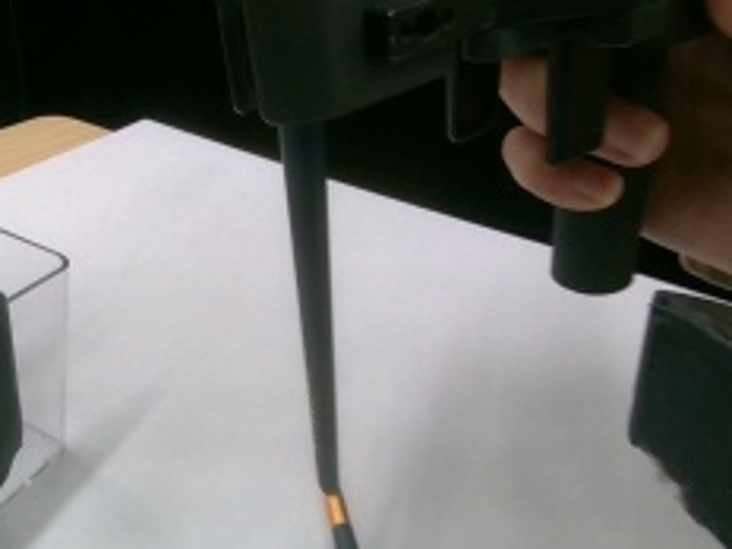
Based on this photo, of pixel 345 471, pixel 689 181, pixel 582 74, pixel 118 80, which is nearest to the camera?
pixel 582 74

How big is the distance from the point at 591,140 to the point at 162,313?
0.805 ft

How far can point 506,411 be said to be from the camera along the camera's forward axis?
34.5 cm

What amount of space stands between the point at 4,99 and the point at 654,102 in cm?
132.8

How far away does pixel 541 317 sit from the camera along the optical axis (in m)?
0.431

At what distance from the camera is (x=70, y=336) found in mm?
311

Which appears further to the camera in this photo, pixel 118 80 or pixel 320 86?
pixel 118 80

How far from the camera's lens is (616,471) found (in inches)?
12.82

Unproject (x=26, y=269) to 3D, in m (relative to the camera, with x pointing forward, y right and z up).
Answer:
(0.221, -0.116, 0.002)

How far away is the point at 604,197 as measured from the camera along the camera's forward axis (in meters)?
0.189

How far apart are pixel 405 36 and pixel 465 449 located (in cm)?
23.0

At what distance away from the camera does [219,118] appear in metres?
1.053

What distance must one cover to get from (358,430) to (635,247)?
146 mm

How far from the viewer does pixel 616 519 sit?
29.9 centimetres

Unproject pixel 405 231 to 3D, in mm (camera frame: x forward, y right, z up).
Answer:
(495, 26, 30)

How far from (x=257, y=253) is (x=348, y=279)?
5.9 centimetres

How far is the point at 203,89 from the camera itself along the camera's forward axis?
105.0 cm

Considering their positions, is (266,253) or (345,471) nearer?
(345,471)

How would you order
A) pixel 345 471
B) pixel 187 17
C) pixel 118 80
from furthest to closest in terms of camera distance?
pixel 118 80 > pixel 187 17 > pixel 345 471

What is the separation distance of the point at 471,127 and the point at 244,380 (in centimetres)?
17.9

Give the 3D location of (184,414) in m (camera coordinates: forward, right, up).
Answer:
(0.287, -0.079, -0.061)

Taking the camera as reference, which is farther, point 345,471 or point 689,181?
point 345,471

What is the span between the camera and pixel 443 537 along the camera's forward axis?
0.267m
